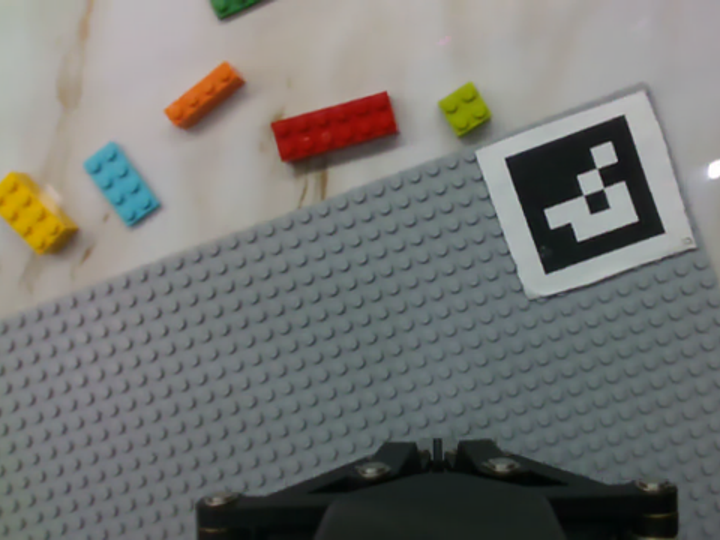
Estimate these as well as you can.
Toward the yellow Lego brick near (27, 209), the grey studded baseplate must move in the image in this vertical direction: up.
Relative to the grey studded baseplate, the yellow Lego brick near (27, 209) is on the left in the image.
